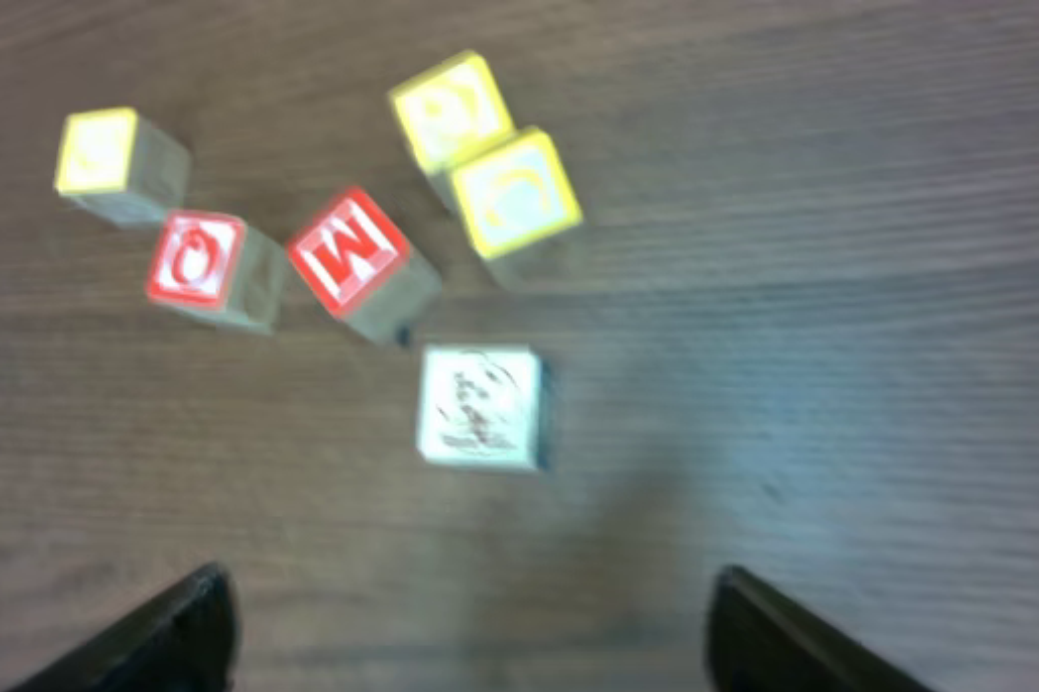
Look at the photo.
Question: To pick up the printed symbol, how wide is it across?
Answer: 0.8 inches

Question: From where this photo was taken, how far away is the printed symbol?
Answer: 6.7 inches

